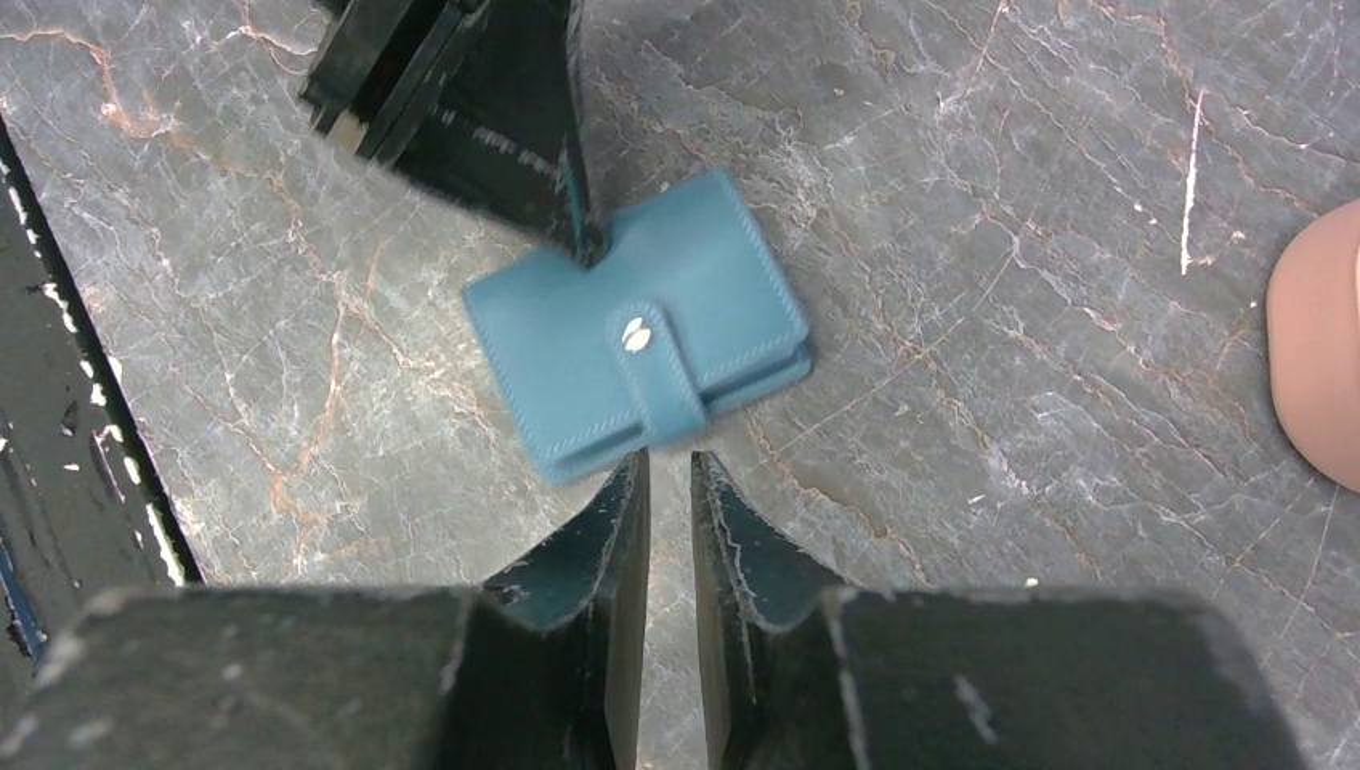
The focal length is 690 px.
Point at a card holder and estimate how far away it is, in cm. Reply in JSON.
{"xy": [547, 344], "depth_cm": 24.2}
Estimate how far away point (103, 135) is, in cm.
28.4
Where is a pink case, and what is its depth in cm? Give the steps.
Position in the image: (1323, 361)
Endpoints: (1312, 223), (1312, 464)
Apparent span = 464 - 223 = 241 px
Physical span ~ 7.8 cm
Distance = focal length * physical span / apparent span = 690 * 7.8 / 241 = 22.3 cm
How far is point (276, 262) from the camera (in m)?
0.271
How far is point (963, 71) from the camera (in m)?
0.256
